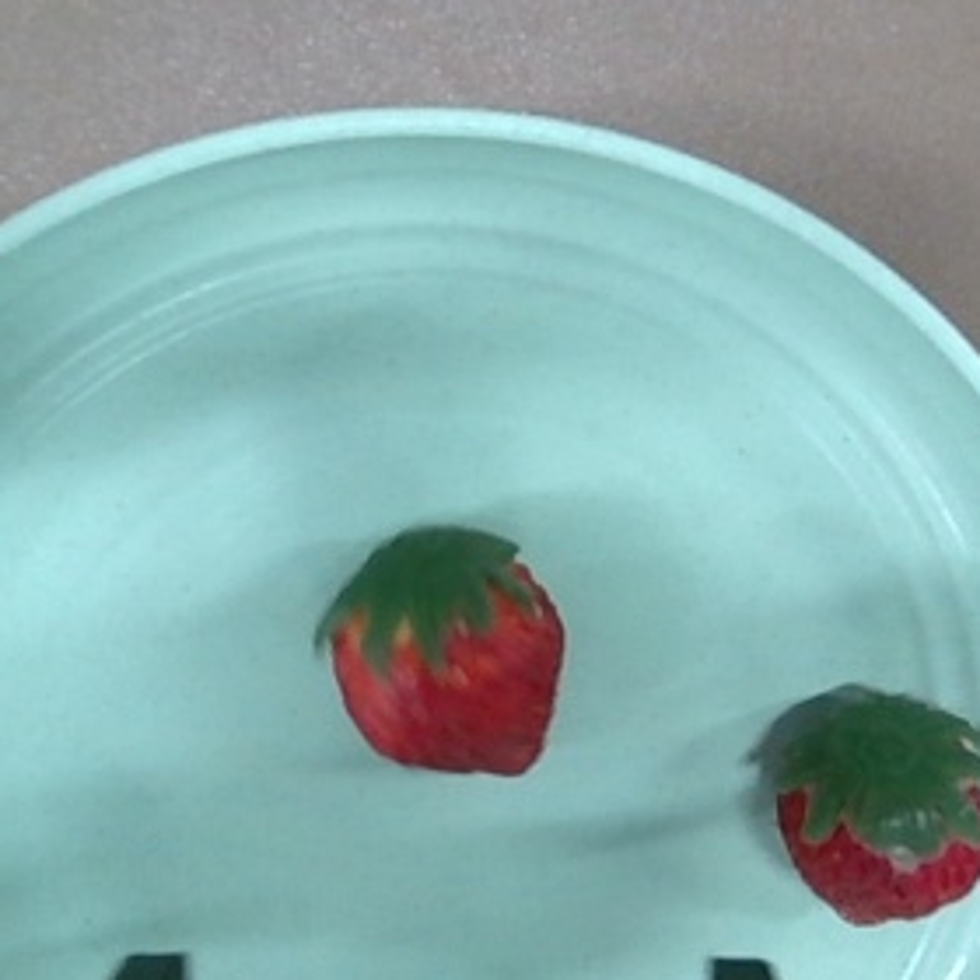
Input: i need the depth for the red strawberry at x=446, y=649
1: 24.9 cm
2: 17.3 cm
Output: 2
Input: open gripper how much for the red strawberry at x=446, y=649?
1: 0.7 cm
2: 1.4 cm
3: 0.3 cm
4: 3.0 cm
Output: 4
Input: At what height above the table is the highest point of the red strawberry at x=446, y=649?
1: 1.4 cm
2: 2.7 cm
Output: 2
